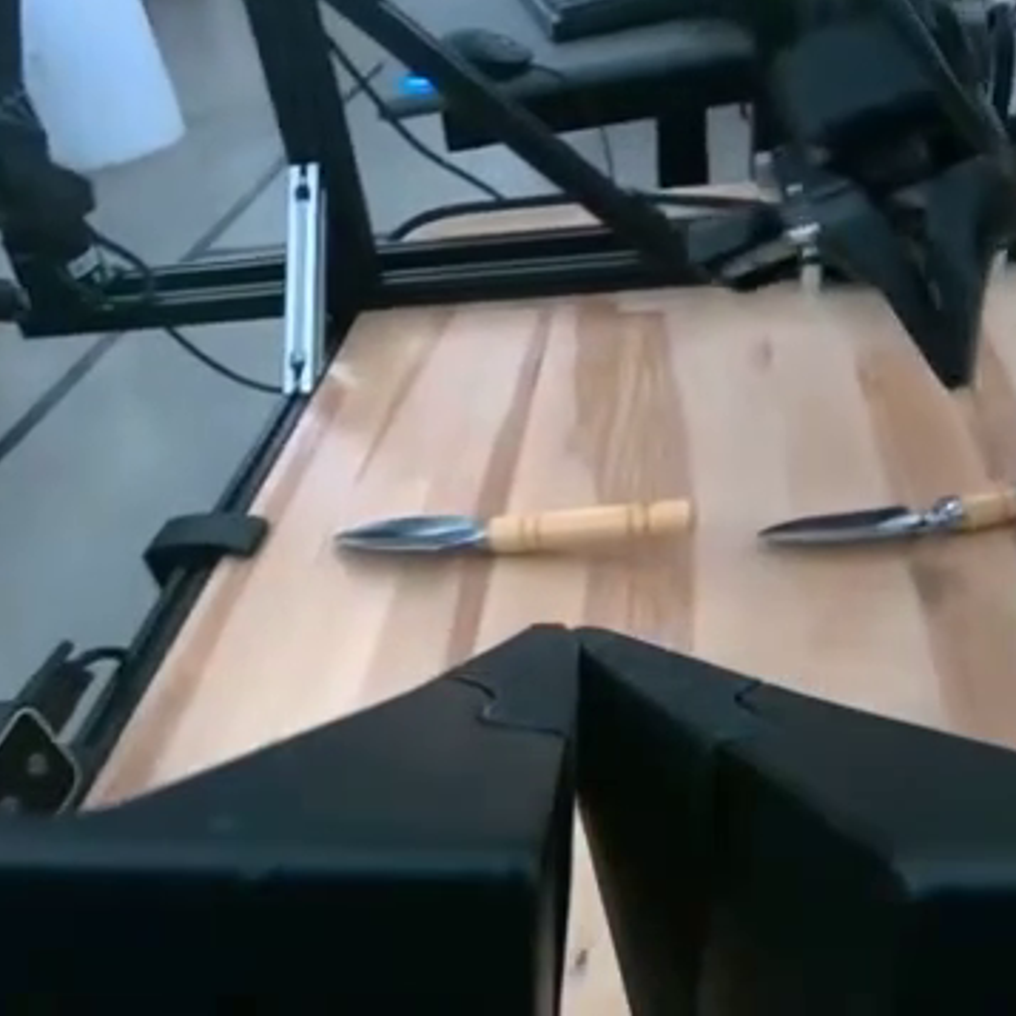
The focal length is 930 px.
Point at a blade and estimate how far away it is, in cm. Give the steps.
Position in the image: (431, 533)
Edges: (340, 533), (482, 533)
Span in the image = 482 - 340 = 142 px
Actual span ≈ 7.1 cm
Distance = focal length · actual span / span in the image = 930 · 7.1 / 142 = 46.5 cm
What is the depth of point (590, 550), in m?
0.42
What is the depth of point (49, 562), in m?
1.84
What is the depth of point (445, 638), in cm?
39.4
